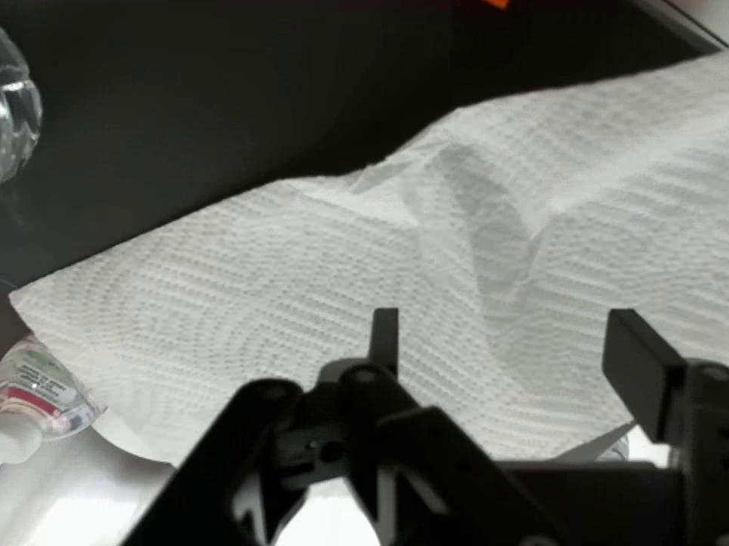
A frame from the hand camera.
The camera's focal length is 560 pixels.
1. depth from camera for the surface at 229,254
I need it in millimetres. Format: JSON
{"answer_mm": 212}
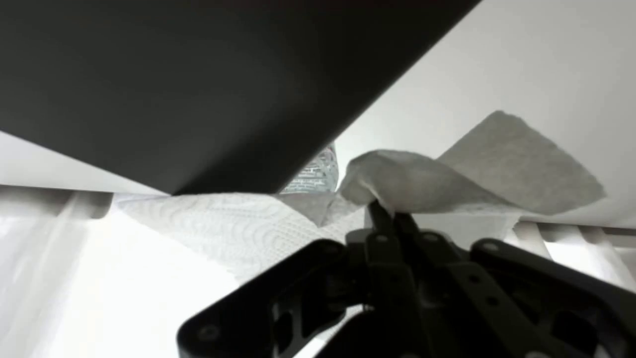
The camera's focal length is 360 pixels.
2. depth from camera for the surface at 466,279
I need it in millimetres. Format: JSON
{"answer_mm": 97}
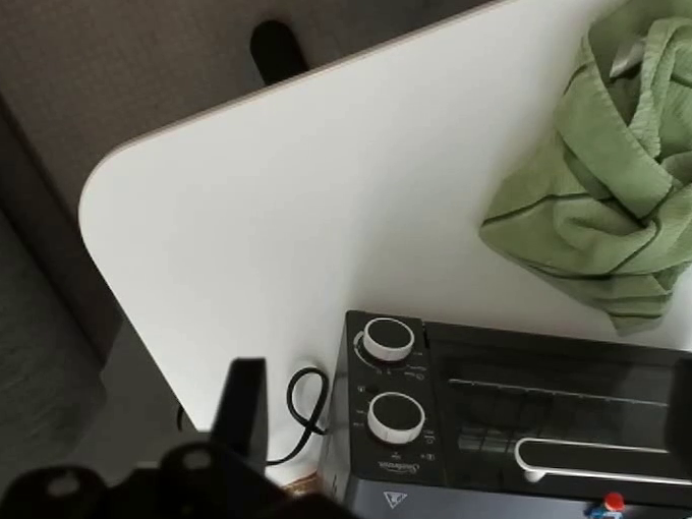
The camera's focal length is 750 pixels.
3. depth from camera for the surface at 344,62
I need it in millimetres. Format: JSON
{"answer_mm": 580}
